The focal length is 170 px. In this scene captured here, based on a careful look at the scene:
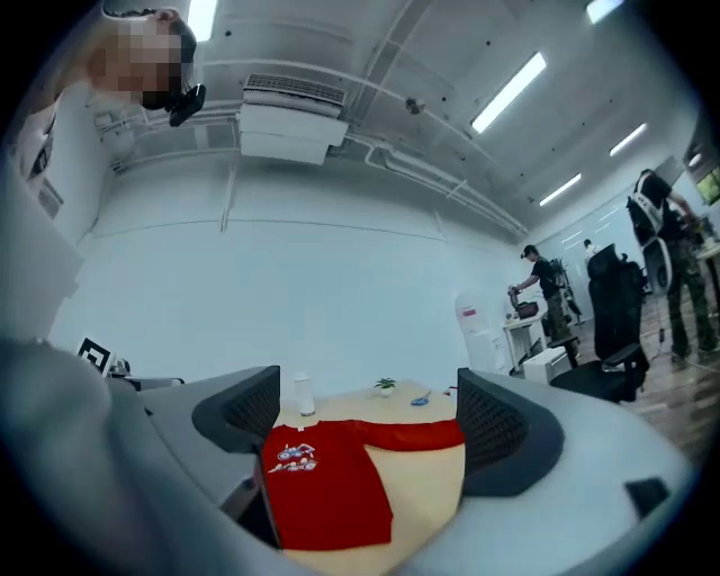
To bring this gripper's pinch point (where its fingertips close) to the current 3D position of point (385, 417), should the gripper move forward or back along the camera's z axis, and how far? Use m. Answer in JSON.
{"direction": "forward", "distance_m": 0.422}

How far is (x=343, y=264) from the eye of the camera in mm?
1456

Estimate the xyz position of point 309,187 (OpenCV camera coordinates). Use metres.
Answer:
(-0.549, -1.086, 1.647)

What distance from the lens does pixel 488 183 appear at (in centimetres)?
301.0

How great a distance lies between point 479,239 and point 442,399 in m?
3.300

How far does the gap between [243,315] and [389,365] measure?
1.144 metres

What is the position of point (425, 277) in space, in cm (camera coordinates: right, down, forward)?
(71.7, -11.3, 180.4)

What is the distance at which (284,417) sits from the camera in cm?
61.0

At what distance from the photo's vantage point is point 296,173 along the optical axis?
65.24 inches

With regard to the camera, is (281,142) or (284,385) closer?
(284,385)

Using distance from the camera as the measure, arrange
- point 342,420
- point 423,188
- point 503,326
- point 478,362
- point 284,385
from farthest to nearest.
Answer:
point 423,188, point 503,326, point 478,362, point 284,385, point 342,420

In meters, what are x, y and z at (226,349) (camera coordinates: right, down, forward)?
(-0.862, 0.398, 0.894)

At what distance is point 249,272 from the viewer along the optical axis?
112.1cm

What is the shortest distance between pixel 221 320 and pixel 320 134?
1.774m

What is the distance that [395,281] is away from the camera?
1611mm

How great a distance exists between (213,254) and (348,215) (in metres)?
1.287

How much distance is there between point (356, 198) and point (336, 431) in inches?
80.72

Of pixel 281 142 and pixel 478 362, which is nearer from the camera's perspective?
pixel 281 142

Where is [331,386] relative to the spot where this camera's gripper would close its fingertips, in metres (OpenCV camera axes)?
(-0.195, 0.627, 0.959)

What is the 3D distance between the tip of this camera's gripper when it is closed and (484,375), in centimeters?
7.8

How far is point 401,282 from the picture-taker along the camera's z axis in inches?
64.28

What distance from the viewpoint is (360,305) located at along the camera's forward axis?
54.27 inches

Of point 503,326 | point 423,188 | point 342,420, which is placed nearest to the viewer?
point 342,420

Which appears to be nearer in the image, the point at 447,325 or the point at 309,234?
the point at 309,234

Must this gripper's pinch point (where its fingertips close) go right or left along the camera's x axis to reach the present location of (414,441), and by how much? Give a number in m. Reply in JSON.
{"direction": "right", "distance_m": 0.145}

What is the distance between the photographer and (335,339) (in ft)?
3.944

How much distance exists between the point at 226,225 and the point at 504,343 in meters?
3.600
